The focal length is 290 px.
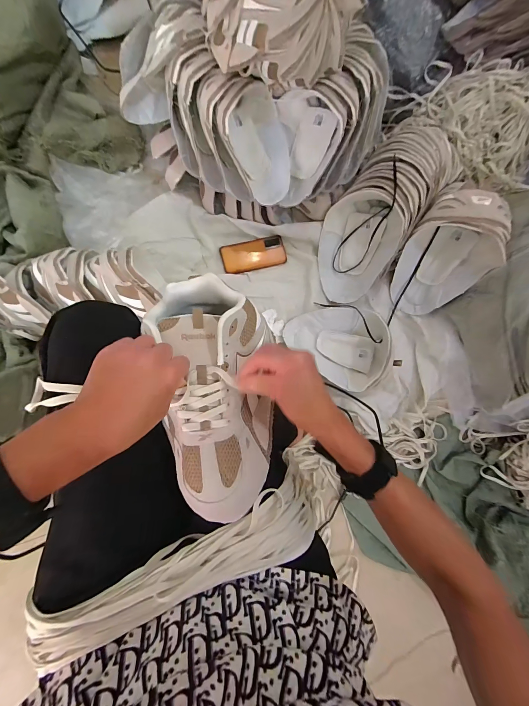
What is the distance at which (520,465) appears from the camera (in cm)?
66.7

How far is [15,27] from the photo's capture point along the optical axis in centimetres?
55.5

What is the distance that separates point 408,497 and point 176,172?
29.47 inches

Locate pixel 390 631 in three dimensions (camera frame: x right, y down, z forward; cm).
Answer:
(30.2, 66.8, 68.7)

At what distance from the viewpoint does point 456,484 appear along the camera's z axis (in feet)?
2.357

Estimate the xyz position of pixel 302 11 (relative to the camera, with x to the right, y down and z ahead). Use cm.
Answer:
(5.5, -49.1, 41.0)

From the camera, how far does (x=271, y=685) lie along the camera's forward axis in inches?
9.12

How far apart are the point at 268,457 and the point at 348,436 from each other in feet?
0.340

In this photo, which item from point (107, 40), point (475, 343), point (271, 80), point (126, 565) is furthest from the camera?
point (107, 40)

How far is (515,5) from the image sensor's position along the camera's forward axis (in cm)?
61.1

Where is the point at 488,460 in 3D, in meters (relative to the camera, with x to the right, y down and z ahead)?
(0.557, 0.268, 0.710)

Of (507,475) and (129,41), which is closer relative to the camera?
(129,41)

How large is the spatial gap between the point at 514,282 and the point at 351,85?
515 millimetres

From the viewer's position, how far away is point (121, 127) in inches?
28.05

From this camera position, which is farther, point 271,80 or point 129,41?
point 129,41

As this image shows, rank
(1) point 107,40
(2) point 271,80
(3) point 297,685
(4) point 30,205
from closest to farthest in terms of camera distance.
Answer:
(3) point 297,685, (2) point 271,80, (4) point 30,205, (1) point 107,40

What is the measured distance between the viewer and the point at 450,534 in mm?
257

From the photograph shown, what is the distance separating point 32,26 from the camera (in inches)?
22.51

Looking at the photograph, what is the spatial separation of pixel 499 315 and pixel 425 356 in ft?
0.574

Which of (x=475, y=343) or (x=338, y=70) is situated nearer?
(x=338, y=70)

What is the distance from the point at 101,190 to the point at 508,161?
1.016 m

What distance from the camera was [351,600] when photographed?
0.972 feet

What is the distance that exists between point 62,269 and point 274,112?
22.01 inches
